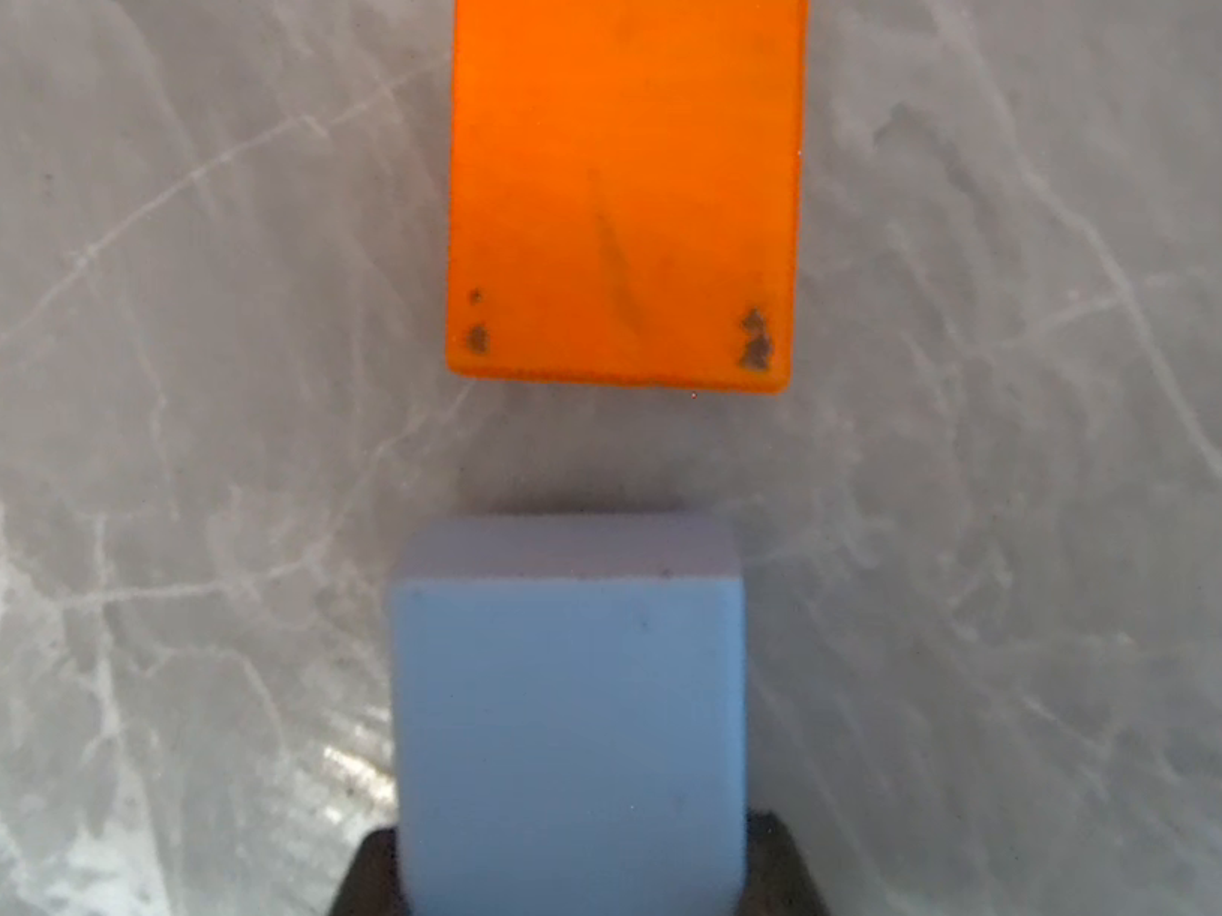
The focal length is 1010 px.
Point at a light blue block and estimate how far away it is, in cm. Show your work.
Pixel: (564, 625)
Opposite edges: (403, 874), (743, 871)
Apparent size = sqrt((743 - 403)**2 + (874 - 871)**2) = 340 px
Actual size ~ 2.8 cm
Depth = focal length * actual size / apparent size = 1010 * 2.8 / 340 = 8.3 cm
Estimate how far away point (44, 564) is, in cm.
10.4
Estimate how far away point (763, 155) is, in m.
0.08
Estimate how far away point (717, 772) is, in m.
0.08
